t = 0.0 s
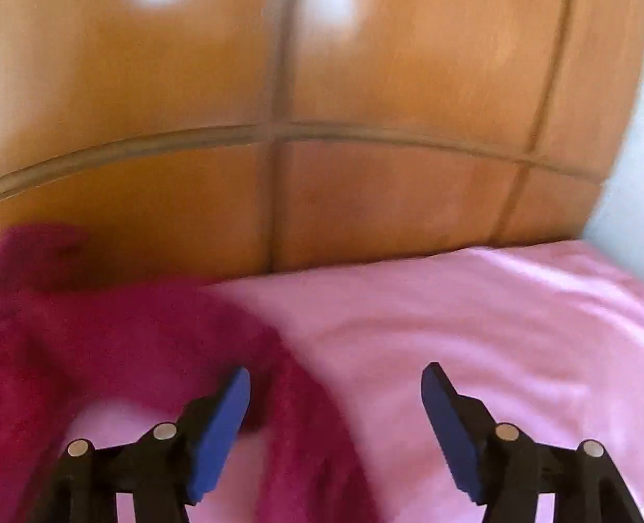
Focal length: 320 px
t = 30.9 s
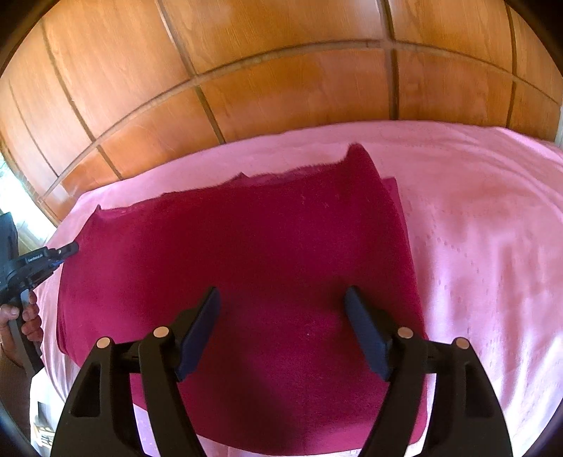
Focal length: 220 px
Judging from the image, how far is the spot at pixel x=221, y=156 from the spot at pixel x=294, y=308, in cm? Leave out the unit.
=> 34.5
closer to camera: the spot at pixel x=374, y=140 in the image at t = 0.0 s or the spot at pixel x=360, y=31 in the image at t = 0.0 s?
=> spot at pixel x=360, y=31 in the image at t = 0.0 s
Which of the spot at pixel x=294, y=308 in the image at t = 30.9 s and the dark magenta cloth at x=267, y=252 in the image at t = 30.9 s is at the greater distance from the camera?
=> dark magenta cloth at x=267, y=252 in the image at t = 30.9 s
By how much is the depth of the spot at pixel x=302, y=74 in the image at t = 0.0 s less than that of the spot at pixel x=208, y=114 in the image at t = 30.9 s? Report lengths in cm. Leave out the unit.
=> 11.0
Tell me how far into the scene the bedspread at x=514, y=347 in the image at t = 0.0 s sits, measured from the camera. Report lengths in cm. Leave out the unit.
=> 31.7
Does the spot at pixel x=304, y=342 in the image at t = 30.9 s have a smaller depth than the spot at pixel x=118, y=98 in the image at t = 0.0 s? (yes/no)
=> yes
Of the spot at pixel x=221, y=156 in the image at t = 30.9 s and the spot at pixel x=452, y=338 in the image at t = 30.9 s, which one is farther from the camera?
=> spot at pixel x=221, y=156 in the image at t = 30.9 s
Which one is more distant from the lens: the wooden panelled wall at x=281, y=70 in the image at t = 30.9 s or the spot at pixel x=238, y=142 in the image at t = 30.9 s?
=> spot at pixel x=238, y=142 in the image at t = 30.9 s
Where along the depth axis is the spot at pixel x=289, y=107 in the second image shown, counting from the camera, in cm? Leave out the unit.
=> 38.4
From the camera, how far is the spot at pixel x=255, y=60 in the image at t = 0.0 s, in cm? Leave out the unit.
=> 26.6
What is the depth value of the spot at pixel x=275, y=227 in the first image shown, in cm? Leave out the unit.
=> 39.5
